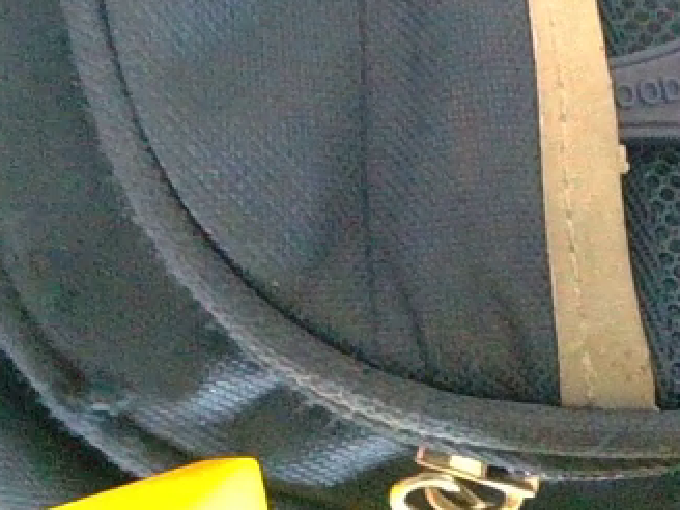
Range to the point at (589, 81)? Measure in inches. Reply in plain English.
From where the picture was taken, the point at (589, 81) is about 3.7 inches away.
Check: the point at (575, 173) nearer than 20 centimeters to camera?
Yes.
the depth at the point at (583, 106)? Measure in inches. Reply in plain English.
From where the picture was taken, the point at (583, 106) is about 3.6 inches away.
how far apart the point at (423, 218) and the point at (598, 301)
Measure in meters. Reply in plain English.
The straight-line distance between the point at (423, 218) and the point at (598, 301) is 0.023 meters.
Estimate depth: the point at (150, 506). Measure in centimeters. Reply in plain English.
The depth of the point at (150, 506) is 8.2 centimeters.
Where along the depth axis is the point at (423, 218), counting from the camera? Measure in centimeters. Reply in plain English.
From the lens, the point at (423, 218) is about 9.9 centimeters away.
